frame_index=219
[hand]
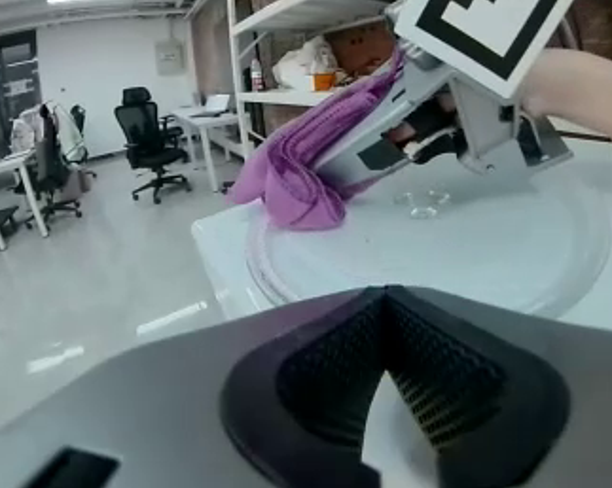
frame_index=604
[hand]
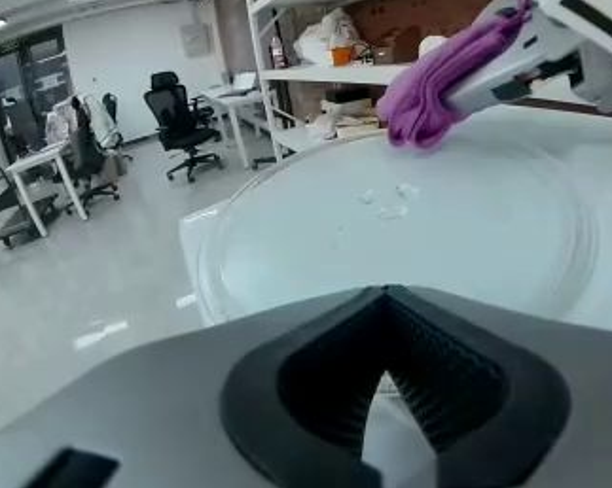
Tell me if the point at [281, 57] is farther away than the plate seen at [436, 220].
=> Yep
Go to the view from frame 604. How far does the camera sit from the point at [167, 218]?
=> Somewhere near 2.62 metres.
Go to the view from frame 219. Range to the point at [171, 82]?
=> I'd estimate 4.98 metres.
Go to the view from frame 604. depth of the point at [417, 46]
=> I'd estimate 0.73 metres.
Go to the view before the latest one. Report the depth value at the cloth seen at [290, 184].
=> The camera is 0.20 metres from the cloth seen at [290, 184].
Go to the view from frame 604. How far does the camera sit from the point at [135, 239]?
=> That's 2.43 metres.
